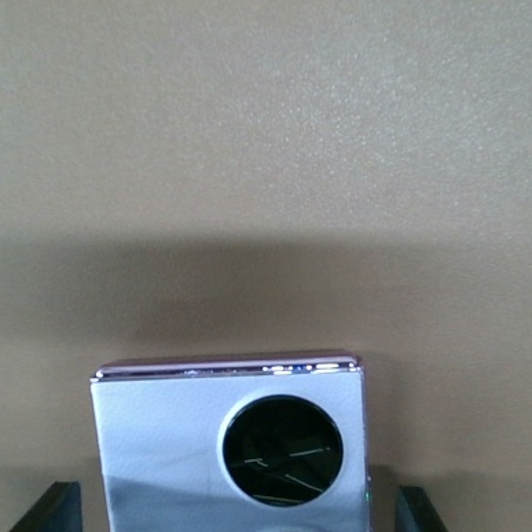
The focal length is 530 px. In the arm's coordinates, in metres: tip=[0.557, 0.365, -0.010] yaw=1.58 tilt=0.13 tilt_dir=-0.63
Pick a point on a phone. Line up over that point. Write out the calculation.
Phone: at (230, 498)
Going straight down, the gripper lands at: (240, 497)
Gap right in the picture ~ 0.000 m
Gap up in the picture ~ 0.011 m
Picture right, in the arm's axes = (cos(yaw), sin(yaw)) = (cos(1.58), sin(1.58)) = (-0.009, 1.000)
Picture up, in the arm's axes = (-sin(yaw), cos(yaw)) = (-1.000, -0.009)
Move = gap right * picture right + gap up * picture up = 0.000 * (-0.009, 1.000) + 0.011 * (-1.000, -0.009) = (-0.011, 0.000) m
New position = tip + move = (0.557, 0.365) + (-0.011, 0.000) = (0.546, 0.365) m
Length of the move = sqrt((-0.011)**2 + 0.000**2) = 0.011 m
Lined up before moving (within 0.02 m)? 0.011 < 0.02, so yes
